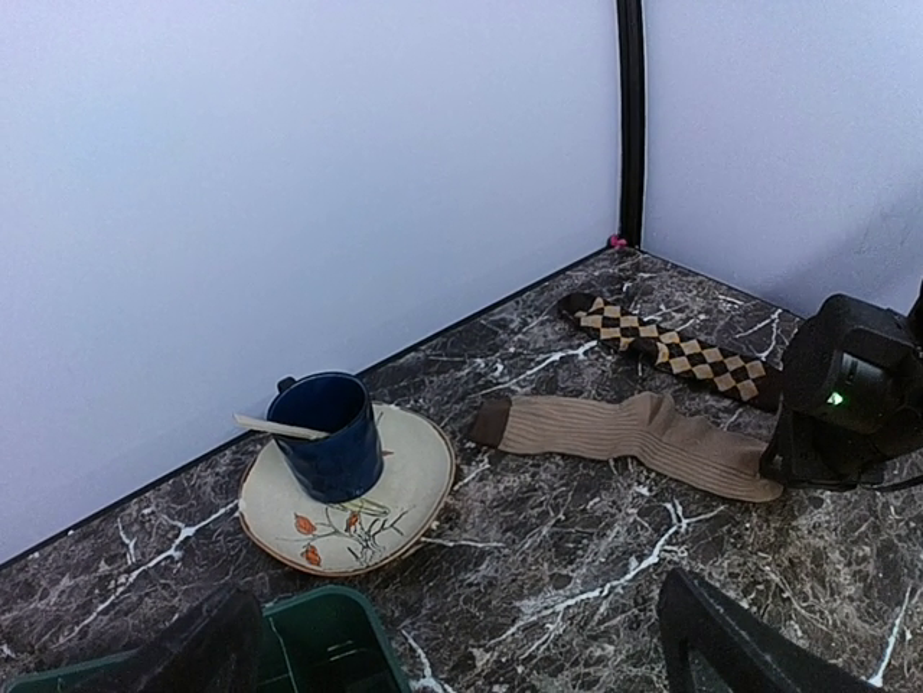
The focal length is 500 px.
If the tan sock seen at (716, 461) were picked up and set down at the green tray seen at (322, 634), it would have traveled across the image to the left.
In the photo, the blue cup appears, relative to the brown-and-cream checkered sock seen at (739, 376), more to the left.
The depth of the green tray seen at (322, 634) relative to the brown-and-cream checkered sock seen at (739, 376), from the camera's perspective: closer.
